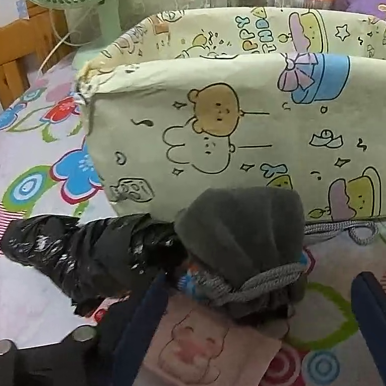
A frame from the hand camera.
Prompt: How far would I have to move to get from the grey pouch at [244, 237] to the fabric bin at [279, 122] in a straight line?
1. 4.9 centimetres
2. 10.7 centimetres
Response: 1.

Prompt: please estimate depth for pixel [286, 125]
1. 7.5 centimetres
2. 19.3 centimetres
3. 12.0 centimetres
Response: 3.

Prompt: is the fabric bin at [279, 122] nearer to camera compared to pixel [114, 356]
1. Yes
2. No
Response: 2.

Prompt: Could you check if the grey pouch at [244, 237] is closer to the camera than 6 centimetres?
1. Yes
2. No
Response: 2.

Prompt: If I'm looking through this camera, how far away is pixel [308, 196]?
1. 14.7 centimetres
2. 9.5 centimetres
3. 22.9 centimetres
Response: 1.

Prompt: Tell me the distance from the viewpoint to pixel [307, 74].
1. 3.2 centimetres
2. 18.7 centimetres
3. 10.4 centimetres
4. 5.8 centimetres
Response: 3.

